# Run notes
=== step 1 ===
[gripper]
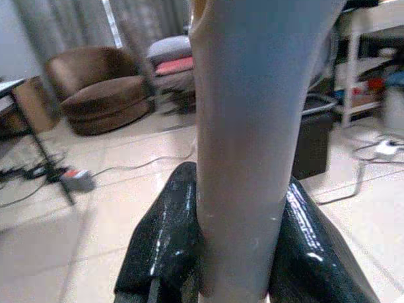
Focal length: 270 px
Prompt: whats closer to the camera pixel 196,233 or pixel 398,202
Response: Pixel 196,233

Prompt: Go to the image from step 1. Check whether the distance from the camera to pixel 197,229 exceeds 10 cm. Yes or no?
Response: No

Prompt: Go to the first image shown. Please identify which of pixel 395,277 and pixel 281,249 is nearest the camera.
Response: Pixel 281,249

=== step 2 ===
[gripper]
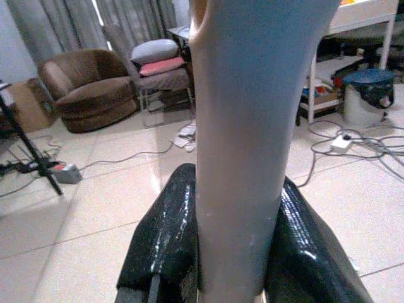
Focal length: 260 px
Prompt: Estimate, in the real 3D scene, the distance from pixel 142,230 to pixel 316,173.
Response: About 124.2 cm

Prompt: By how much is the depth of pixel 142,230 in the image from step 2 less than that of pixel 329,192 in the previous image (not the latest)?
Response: 102.3 cm

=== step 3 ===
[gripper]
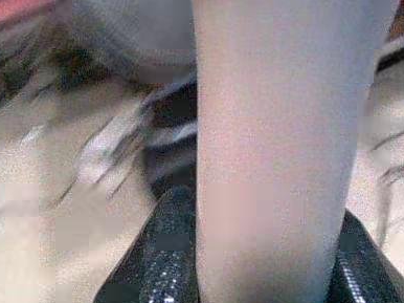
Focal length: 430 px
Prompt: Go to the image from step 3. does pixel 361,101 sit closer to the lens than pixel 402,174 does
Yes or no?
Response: Yes

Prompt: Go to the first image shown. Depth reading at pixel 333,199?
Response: About 104.8 cm

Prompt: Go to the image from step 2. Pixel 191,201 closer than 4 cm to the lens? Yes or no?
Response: No

